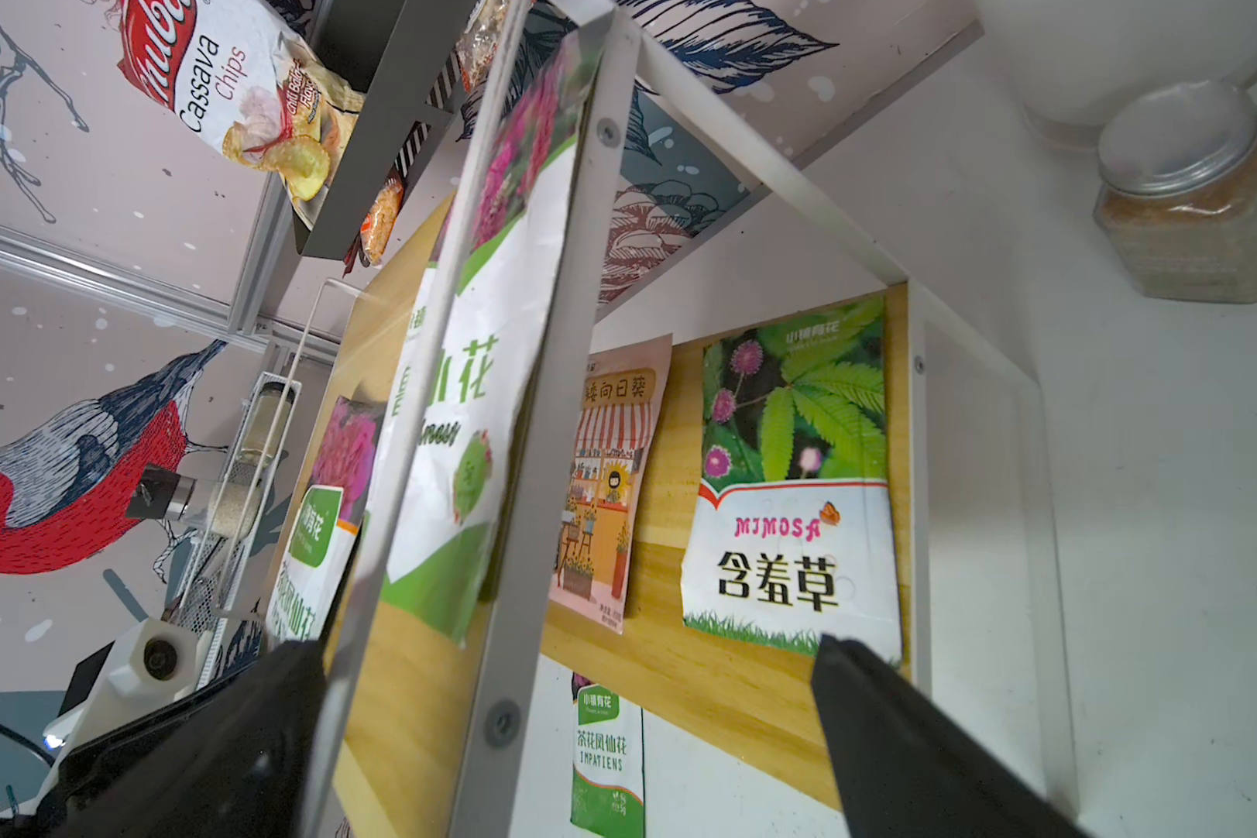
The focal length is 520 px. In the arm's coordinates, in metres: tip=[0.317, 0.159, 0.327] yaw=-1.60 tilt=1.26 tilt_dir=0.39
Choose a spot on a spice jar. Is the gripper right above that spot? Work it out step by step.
Spice jar: at (1170, 223)
Spot straight below the gripper: (1079, 722)
Gap right in the image ≈ 0.123 m
Gap up in the image ≈ 0.163 m
Image right, in the arm's axes = (cos(yaw), sin(yaw)) = (cos(-1.60), sin(-1.60)) = (-0.029, -1.000)
Image up, in the arm's axes = (-sin(yaw), cos(yaw)) = (1.000, -0.029)
Move = gap right * image right + gap up * image up = 0.123 * (-0.029, -1.000) + 0.163 * (1.000, -0.029) = (0.159, -0.128) m
New position = tip + move = (0.317, 0.159) + (0.159, -0.128) = (0.476, 0.031) m
Length of the move = sqrt(0.159^2 + (-0.128)^2) = 0.204 m
Lined up (within 0.02 m)? 0.204 >= 0.02, so no
